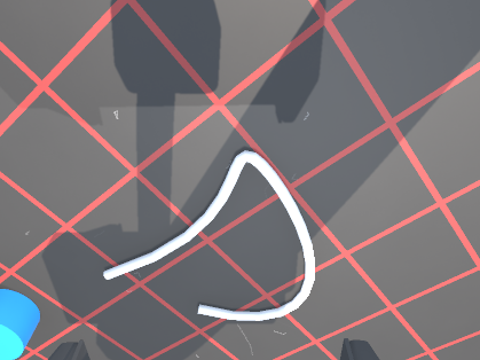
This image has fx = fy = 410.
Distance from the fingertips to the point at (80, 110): 13.0 cm.
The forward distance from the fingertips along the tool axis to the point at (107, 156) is 10.6 cm.
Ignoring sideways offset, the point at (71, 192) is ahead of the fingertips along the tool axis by 10.7 cm.
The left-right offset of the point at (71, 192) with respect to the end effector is 8.2 cm to the left.
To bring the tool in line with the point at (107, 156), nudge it left.
